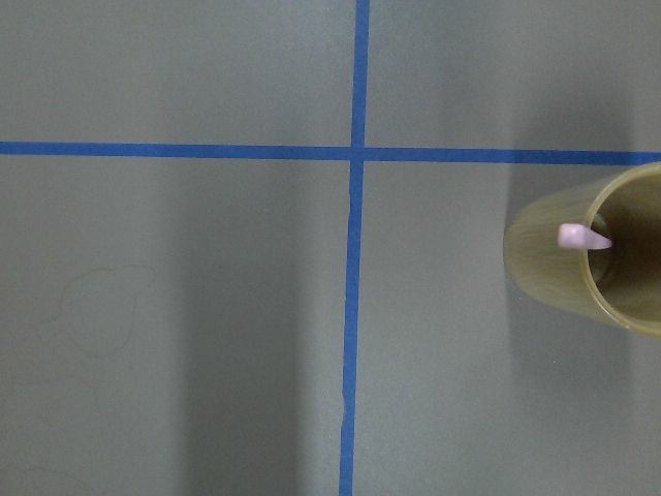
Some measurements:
I'd like the distance from the camera to point (24,206). Answer: Approx. 37 centimetres
I'd like the distance from the camera to point (521,457). Answer: Approx. 35 centimetres
I'd like the distance from the camera to point (155,478). Answer: Approx. 37 centimetres
I'd like the distance from the camera to point (434,31). Answer: Approx. 35 centimetres
I'd like the distance from the camera to point (54,399). Answer: Approx. 37 centimetres
I'd like the distance from the camera to point (589,383). Answer: Approx. 35 centimetres
If I drew a straight line from point (589,383) to point (155,478), how long would it be? Answer: Approx. 33 centimetres
Work out how far point (569,169) is from the camera's viewpoint. Answer: Approx. 34 centimetres
